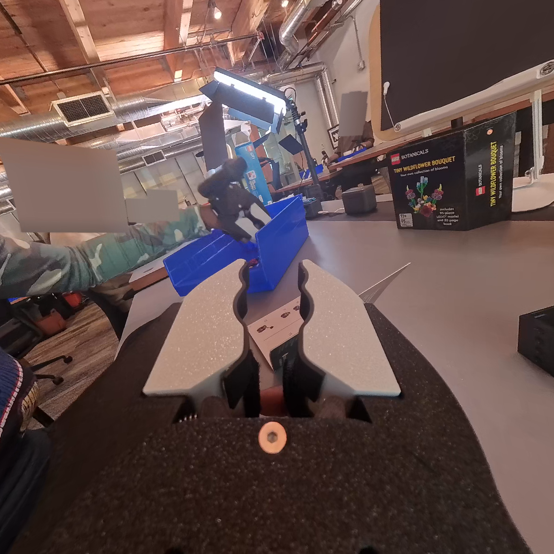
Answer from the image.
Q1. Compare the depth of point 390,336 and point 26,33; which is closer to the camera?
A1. Point 390,336

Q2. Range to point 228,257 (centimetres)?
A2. 59.8 centimetres

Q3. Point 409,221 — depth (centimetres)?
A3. 40.3 centimetres

